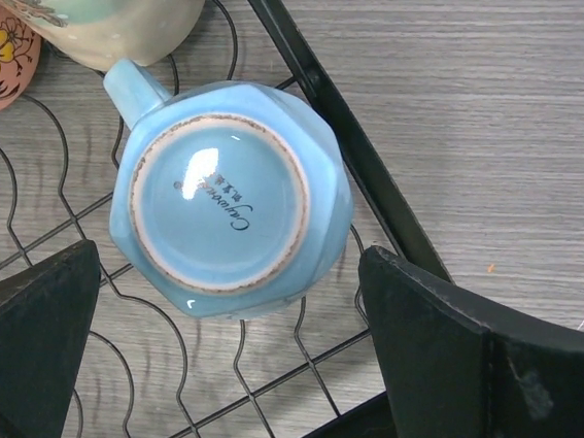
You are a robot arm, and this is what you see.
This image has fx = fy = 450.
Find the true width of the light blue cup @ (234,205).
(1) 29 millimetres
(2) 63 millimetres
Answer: 2
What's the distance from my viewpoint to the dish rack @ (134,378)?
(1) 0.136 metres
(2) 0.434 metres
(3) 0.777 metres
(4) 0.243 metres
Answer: 4
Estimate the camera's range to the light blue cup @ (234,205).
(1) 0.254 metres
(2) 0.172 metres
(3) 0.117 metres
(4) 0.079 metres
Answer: 3
